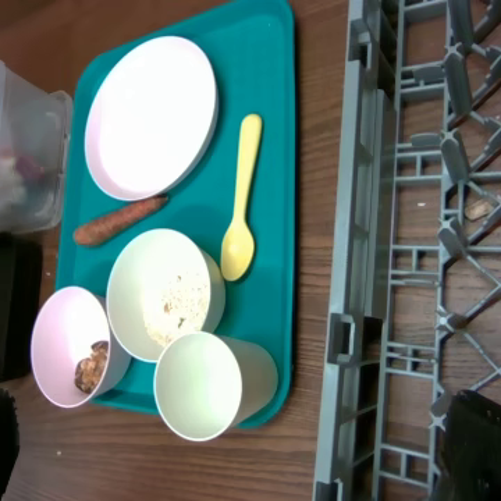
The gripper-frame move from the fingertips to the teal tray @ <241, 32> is 0.9 cm right, 8.1 cm up and 44.2 cm forward.
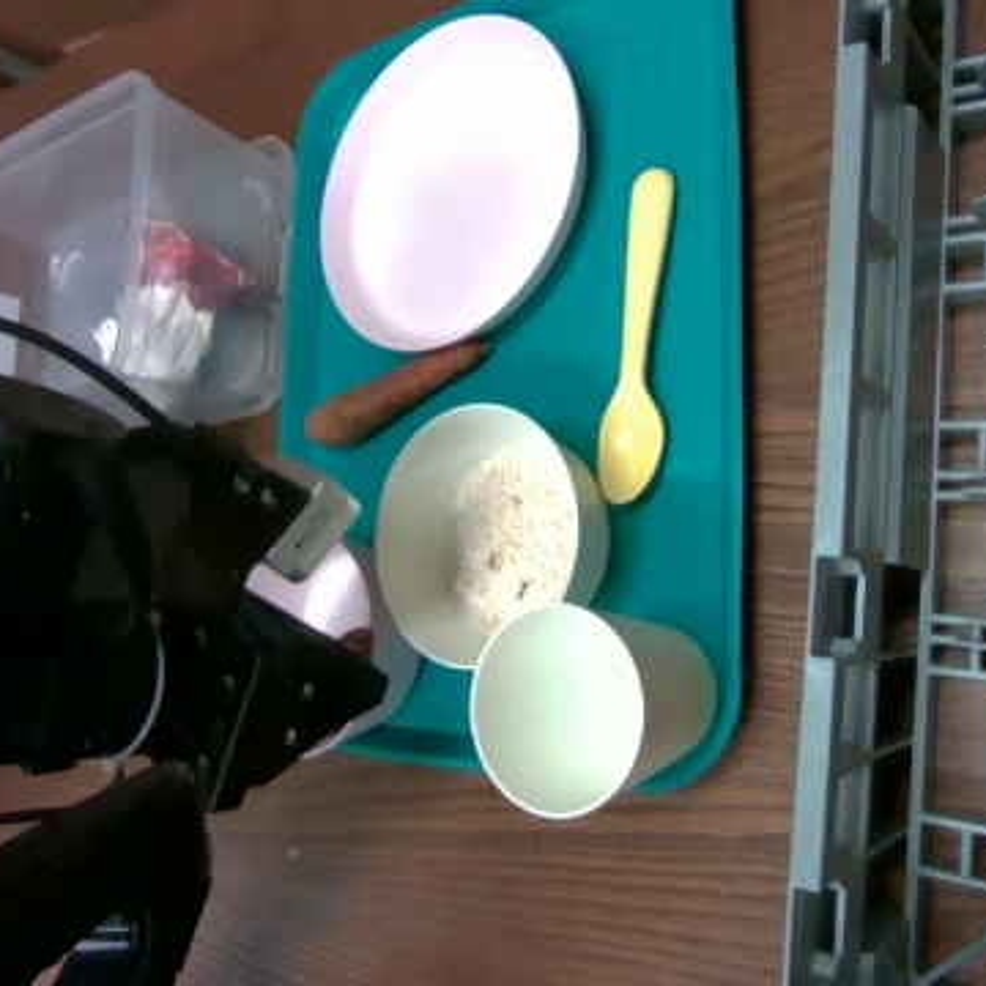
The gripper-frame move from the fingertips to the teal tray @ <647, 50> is 0.8 cm right, 8.7 cm up and 41.6 cm forward.
